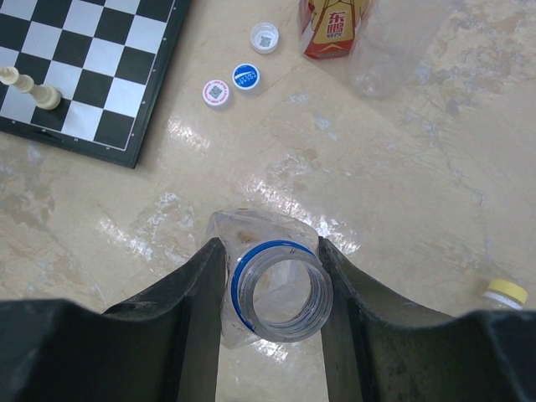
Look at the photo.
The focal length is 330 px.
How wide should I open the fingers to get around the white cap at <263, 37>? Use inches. I'd estimate 1.2 inches.
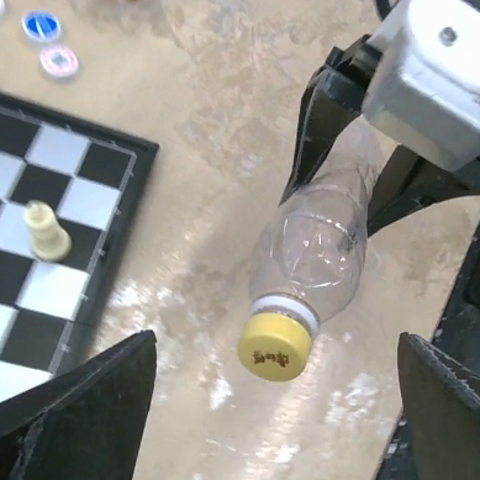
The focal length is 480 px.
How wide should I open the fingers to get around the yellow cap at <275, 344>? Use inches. I'd estimate 1.1 inches.
